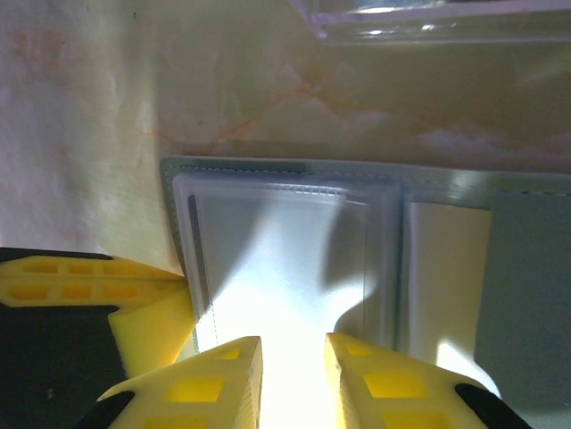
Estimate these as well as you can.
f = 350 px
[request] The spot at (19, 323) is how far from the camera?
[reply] Approximately 8 cm.
